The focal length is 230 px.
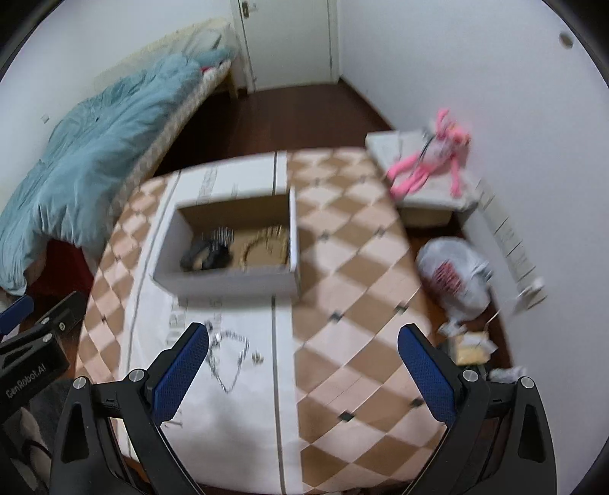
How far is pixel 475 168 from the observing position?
0.603m

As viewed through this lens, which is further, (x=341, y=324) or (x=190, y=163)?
(x=190, y=163)

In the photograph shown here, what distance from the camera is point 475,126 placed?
1.734ft

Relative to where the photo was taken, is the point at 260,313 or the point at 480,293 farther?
the point at 480,293

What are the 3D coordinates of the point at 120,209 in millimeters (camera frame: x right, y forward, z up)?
(-494, 485, 135)

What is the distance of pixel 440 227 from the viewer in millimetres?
822

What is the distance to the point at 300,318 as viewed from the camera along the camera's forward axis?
279 mm

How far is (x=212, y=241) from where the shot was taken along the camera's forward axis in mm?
293

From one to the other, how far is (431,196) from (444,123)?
28.7 centimetres

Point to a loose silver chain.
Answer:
(228,358)

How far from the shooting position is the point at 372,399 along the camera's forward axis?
0.221 m

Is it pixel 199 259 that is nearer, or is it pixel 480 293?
pixel 199 259

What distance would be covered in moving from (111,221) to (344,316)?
0.596m

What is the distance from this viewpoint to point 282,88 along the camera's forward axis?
1.915m

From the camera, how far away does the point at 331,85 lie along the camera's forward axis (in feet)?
6.286

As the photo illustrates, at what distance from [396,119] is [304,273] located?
1.273 metres

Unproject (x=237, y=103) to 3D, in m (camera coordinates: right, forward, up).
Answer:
(-0.604, 1.776, 1.443)

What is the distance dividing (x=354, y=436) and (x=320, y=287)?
0.625ft
